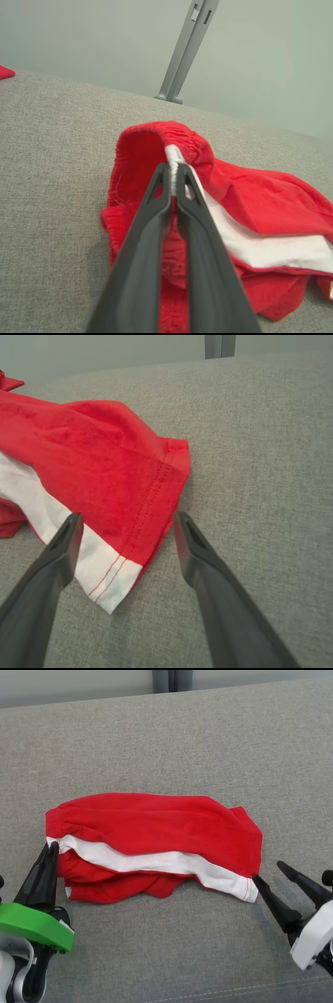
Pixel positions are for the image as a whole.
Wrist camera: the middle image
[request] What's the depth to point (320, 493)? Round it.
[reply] 16 centimetres
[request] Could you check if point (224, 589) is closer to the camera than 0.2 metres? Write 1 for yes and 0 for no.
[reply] 1
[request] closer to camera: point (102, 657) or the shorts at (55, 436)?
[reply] Point (102, 657)
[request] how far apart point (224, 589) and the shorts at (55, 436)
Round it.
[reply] 14 centimetres
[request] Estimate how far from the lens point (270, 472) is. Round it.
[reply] 17 centimetres
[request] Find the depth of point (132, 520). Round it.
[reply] 14 centimetres
